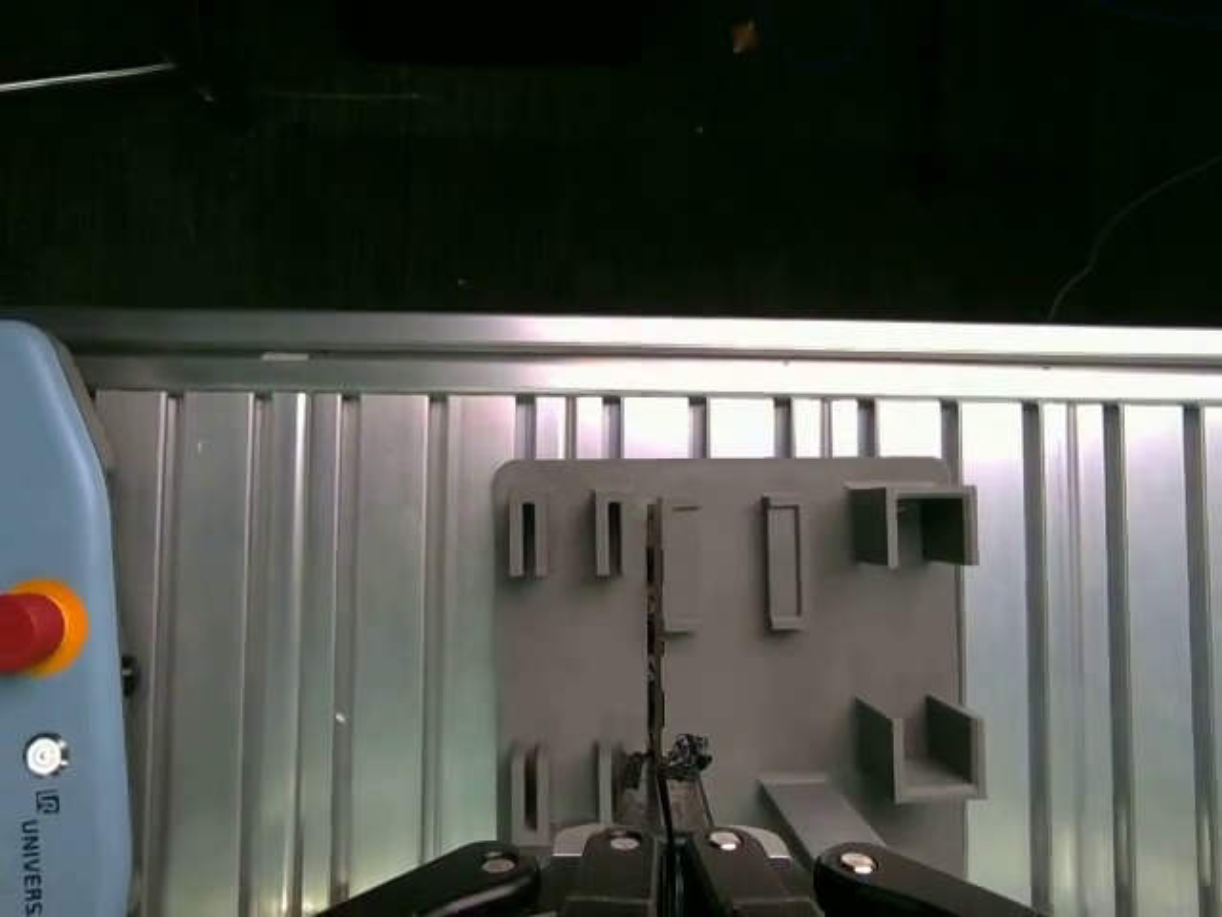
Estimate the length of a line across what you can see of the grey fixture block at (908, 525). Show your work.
Real span ≈ 4.8 cm
Endpoints: (854, 525), (974, 525)
Apparent span = 974 − 854 = 120 px
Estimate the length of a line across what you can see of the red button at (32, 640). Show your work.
Real span ≈ 2.7 cm
Endpoints: (32, 595), (32, 667)
Apparent span = 667 − 595 = 72 px
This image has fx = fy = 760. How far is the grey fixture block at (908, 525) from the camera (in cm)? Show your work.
Depth = focal length × real span / apparent span = 760 × 4.8 / 120 = 30.4 cm
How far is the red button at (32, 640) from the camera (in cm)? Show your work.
Depth = focal length × real span / apparent span = 760 × 2.7 / 72 = 28.5 cm
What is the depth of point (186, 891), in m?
0.329
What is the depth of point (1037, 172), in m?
1.195
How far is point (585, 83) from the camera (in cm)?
115.5
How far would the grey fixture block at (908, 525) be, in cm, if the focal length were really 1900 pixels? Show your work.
Depth = focal length × real span / apparent span = 1900 × 4.8 / 120 = 76.0 cm
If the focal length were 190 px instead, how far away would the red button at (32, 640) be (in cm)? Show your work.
Depth = focal length × real span / apparent span = 190 × 2.7 / 72 = 7.1 cm
